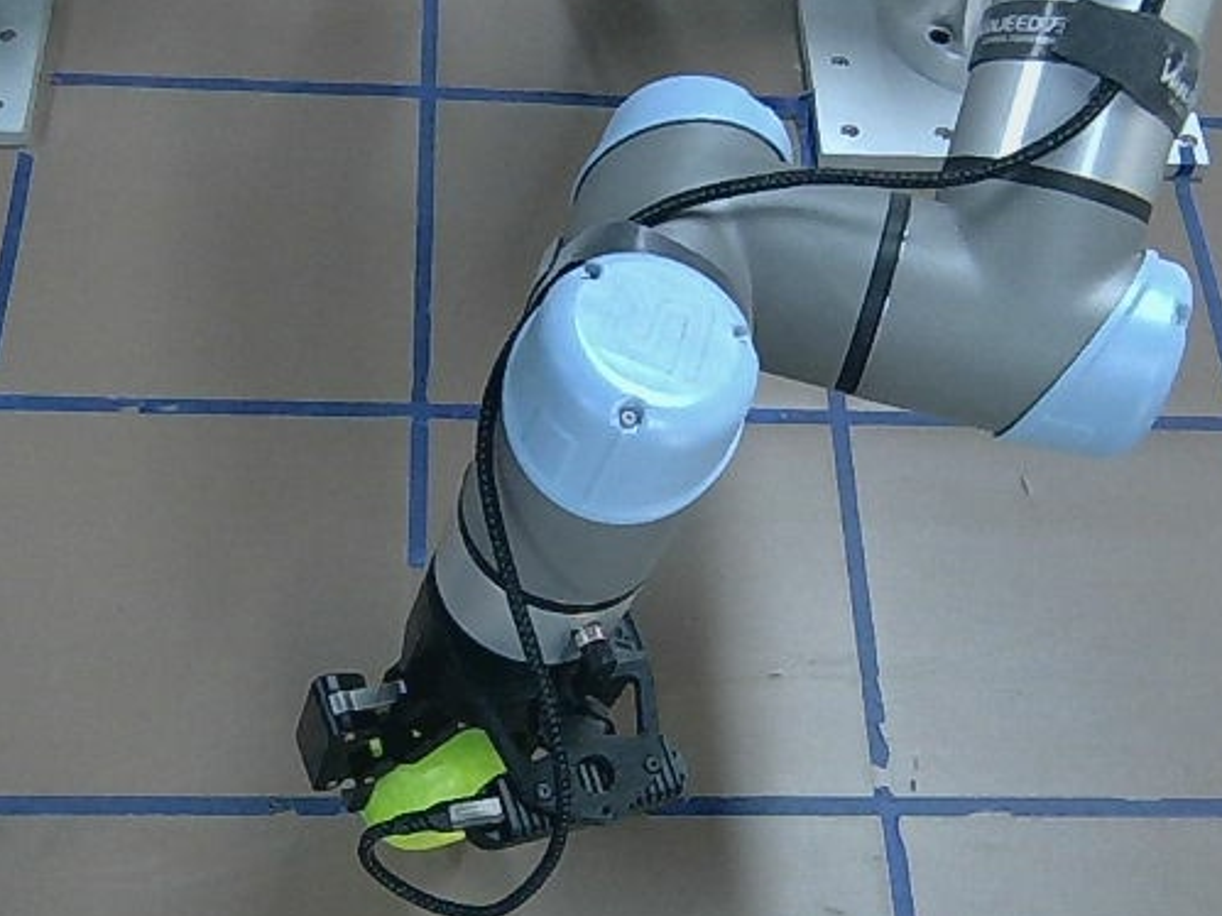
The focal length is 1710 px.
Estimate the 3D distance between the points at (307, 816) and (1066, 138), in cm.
48.0
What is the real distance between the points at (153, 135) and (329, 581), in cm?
33.6
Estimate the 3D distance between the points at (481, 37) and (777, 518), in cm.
39.9
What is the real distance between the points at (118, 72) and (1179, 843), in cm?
77.8
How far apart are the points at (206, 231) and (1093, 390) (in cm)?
60.6
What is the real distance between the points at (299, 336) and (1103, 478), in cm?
46.9
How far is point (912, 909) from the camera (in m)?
0.84
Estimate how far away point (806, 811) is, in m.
0.86
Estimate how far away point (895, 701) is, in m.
0.90
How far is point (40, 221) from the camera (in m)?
1.03
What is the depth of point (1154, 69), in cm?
57.1
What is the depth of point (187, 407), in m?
0.96
